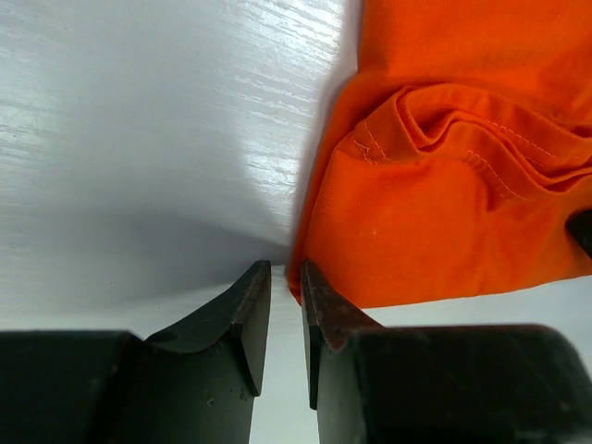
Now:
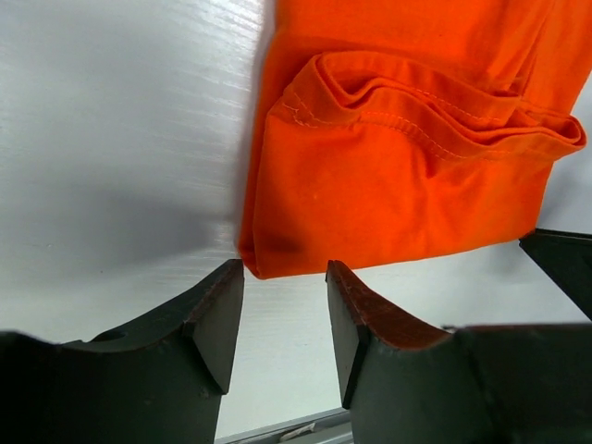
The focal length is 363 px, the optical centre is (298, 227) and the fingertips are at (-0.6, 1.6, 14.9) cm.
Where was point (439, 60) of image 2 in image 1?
[520, 92]
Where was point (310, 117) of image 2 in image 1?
[381, 156]
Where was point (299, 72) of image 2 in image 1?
[376, 109]
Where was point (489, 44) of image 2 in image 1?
[578, 77]
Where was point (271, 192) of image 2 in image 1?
[328, 228]
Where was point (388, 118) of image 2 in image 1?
[458, 152]
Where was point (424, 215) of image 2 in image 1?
[482, 252]
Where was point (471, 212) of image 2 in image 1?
[532, 250]
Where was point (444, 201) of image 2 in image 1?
[505, 238]
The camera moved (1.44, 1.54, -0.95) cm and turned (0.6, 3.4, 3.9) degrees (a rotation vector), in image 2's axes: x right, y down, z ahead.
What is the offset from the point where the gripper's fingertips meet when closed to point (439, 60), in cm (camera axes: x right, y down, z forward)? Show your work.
In image 1: (520, 92)
Lens distortion: small
With the camera's turn undone = (520, 92) rotated by (-0.6, -3.4, -3.9) degrees = (482, 87)
Parallax in x = 482 − 439 = 43 px
Pixels from centre = 482 − 298 = 184 px
Depth = (focal length × move right − pixels from centre × move ahead) / parallax = (363 × 1.44 − 184 × (-0.95)) / 43 = (522.72 − (-174.8)) / 43 = 697.52 / 43 = 16.2 cm
Right of the camera = (x − centre x) × depth / focal length = (439 − 298) × 16.2 / 363 = 6.3 cm
Down from the camera = (y − centre y) × depth / focal length = (60 − 227) × 16.2 / 363 = -7.5 cm
Offset = (right, down, depth) − fingertips = (6.3, -7.5, 16.2) − (-0.6, 1.6, 14.9) = (6.9, -9.1, 1.3) cm
Would closing now pinch that exact spot? no
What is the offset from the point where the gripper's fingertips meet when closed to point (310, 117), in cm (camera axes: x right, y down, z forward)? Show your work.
In image 1: (381, 156)
Lens distortion: small
With the camera's turn undone = (381, 156) rotated by (-0.6, -3.4, -3.9) degrees = (354, 156)
Parallax in x = 354 − 310 = 44 px
Pixels from centre = 354 − 298 = 56 px
Depth = (focal length × move right − pixels from centre × move ahead) / parallax = (363 × 1.44 − 56 × (-0.95)) / 44 = (522.72 − (-53.2)) / 44 = 575.92 / 44 = 13.1 cm
Right of the camera = (x − centre x) × depth / focal length = (310 − 298) × 13.1 / 363 = 0.4 cm
Down from the camera = (y − centre y) × depth / focal length = (117 − 227) × 13.1 / 363 = -4.0 cm
Offset = (right, down, depth) − fingertips = (0.4, -4.0, 13.1) − (-0.6, 1.6, 14.9) = (1.0, -5.6, -1.8) cm
Would closing now pinch that exact spot? no
